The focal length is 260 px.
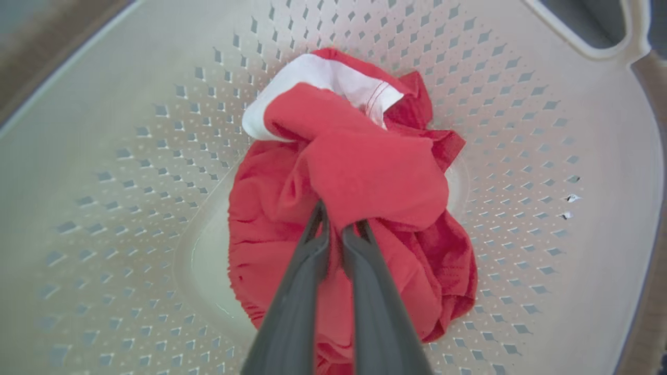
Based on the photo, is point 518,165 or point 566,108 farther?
point 518,165

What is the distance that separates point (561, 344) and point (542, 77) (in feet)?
0.468

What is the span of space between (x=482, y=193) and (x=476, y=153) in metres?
0.035

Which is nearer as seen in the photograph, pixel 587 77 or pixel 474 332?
pixel 587 77

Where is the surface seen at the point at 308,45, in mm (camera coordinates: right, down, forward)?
(-14, -81, 151)

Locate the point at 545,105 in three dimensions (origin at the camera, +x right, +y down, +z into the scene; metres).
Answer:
(0.126, -0.045, 0.146)

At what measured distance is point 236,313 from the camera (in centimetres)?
18.9

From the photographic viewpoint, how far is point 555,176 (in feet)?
0.531

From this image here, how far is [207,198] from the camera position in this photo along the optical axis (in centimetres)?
17.3

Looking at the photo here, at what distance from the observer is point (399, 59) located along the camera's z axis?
0.570 ft

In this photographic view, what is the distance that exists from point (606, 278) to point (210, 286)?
243 mm

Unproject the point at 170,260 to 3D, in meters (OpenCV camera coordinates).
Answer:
(-0.107, 0.052, 0.165)

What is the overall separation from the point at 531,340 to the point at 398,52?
7.59 inches

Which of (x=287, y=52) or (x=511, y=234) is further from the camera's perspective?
(x=511, y=234)

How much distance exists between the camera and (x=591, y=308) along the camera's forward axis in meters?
0.124

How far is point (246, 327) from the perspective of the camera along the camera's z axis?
7.45 inches

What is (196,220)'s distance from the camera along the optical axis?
0.572 feet

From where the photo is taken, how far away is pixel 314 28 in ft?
0.469

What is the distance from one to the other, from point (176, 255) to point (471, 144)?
0.229 metres

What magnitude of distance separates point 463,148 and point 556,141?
62 mm

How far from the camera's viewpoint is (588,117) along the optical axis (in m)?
0.133
